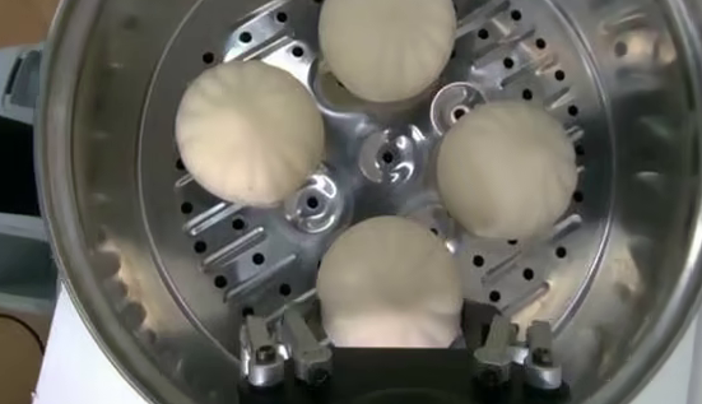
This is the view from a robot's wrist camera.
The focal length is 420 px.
viewer distance to the spot at pixel column 478, row 235 - 228 millimetres
the spot at pixel column 601, row 389 → the spot at pixel column 446, row 217 length - 113 millimetres
the spot at pixel column 184, row 69 depth value - 245 millimetres
spatial distance the spot at pixel column 478, row 235 to the spot at pixel column 184, row 69 - 192 millimetres
the spot at pixel column 446, row 217 camera distance - 242 millimetres
